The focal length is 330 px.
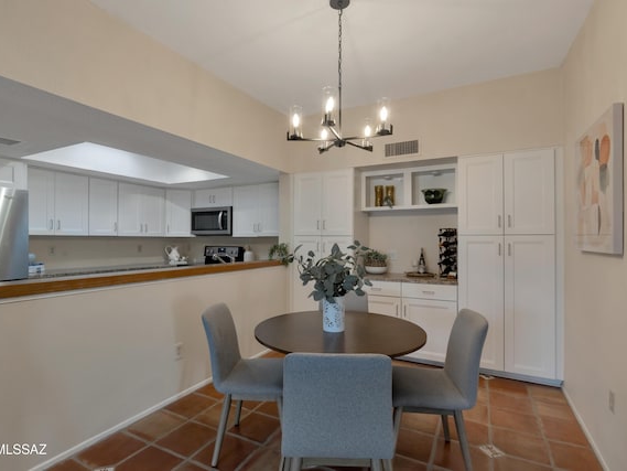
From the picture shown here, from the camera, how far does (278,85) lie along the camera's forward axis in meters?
3.15

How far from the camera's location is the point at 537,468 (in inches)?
74.8

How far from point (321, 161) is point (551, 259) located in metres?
2.43

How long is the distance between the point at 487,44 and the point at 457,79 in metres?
0.56

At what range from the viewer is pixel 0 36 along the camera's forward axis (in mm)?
1592

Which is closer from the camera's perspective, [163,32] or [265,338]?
[265,338]

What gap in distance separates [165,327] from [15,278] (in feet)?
5.23

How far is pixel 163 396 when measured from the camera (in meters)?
2.49

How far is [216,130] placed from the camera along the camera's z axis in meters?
2.96

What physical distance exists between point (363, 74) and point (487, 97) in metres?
1.19

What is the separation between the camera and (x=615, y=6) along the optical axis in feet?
5.80

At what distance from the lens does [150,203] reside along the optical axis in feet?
16.4

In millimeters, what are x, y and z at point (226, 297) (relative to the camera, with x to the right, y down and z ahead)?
(-820, 578, 3108)

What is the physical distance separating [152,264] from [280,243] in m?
2.55

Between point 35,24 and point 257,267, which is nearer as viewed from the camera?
point 35,24

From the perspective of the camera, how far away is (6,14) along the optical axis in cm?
161

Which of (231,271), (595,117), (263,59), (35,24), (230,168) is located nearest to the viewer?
(35,24)

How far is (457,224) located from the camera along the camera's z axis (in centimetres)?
334

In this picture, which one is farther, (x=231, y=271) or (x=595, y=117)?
(x=231, y=271)

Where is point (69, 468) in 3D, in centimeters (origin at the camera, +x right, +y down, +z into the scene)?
(-133, 127, 179)

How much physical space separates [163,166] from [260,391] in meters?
3.89

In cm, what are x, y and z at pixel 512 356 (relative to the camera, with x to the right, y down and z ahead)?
(178, 108, 304)

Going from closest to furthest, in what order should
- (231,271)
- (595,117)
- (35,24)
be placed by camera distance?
(35,24)
(595,117)
(231,271)
